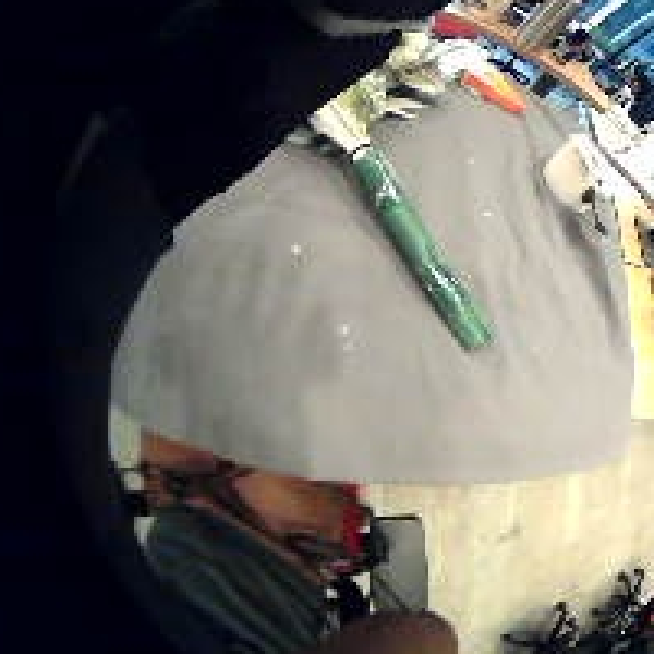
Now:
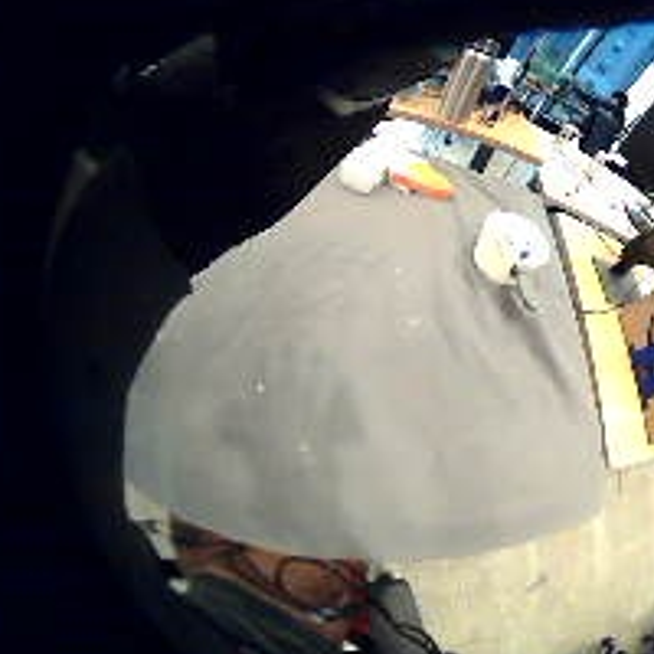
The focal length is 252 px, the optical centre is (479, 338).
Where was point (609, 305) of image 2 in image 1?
[644, 263]
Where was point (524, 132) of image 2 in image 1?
[589, 81]
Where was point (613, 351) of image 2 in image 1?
[644, 306]
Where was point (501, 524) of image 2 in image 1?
[548, 448]
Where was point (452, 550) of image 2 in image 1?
[502, 472]
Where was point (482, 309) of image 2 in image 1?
[549, 225]
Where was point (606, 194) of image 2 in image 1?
[648, 164]
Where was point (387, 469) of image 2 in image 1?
[447, 367]
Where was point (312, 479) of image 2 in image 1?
[353, 369]
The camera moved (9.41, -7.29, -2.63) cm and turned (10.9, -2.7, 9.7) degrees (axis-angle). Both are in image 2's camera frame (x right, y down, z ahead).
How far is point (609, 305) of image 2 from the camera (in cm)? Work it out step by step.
Same point in image 1: (644, 263)
Lens distortion: too large to triangulate
Depth by eye ≈ 65.5 cm
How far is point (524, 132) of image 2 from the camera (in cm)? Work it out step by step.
Same point in image 1: (589, 81)
Lens distortion: too large to triangulate
Depth by eye ≈ 70.3 cm
